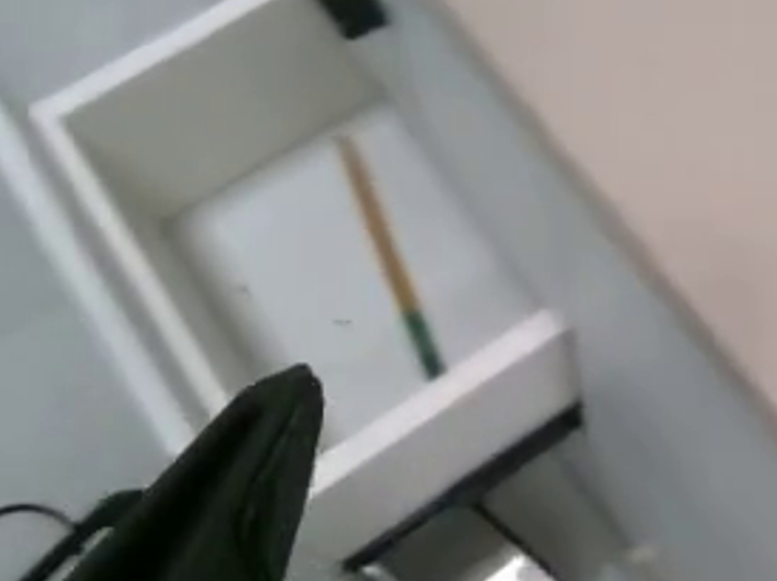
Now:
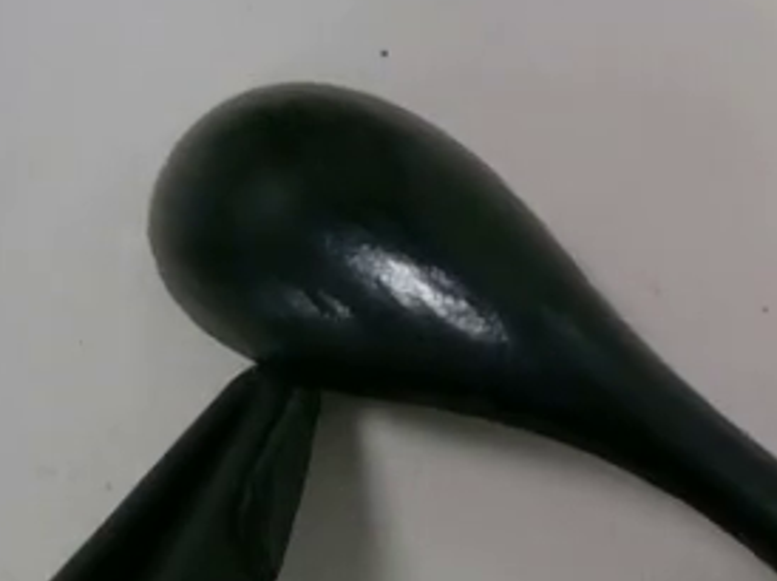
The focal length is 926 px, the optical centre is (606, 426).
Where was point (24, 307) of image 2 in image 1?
[774, 127]
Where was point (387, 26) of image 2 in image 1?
out of view
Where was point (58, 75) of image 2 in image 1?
[761, 19]
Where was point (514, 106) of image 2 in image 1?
out of view
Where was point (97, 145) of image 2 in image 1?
out of view
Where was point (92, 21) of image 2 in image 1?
out of view
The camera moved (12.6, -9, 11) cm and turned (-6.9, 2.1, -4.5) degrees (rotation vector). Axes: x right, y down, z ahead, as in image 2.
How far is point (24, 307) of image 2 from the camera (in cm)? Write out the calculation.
Same point in image 1: (774, 127)
Lens distortion: small
Corrected for the turn = (774, 127) rotated by (6.9, -2.1, 4.5) degrees = (775, 14)
Parallax in x = 775 - 24 = 751 px
Pixels from centre = 775 - 606 = 169 px
Depth = (focal length × move right - pixels from centre × move ahead) / parallax = (926 × 12.6 - 169 × 11) / 751 = (11667.6 - 1859) / 751 = 9808.6 / 751 = 13.1 cm
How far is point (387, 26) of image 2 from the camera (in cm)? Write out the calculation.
Same point in image 1: out of view, so can't triangulate
Depth by eye ≈ 13.9 cm
